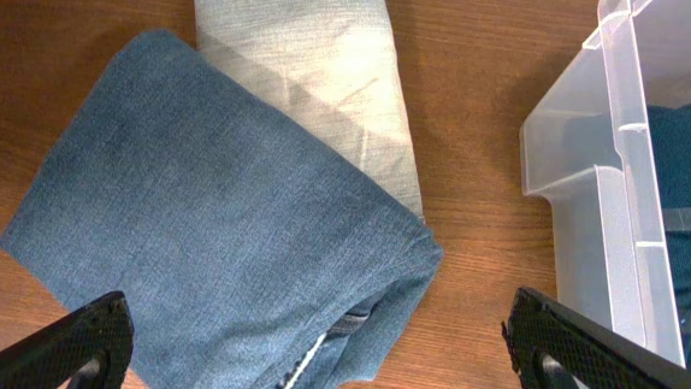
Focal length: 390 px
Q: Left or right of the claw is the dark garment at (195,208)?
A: left
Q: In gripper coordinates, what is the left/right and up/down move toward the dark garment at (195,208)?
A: 2.9 inches to the left, then 1.8 inches down
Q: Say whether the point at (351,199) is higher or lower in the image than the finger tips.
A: higher
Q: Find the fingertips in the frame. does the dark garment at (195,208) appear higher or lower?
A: higher
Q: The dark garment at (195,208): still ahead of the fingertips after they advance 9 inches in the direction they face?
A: no
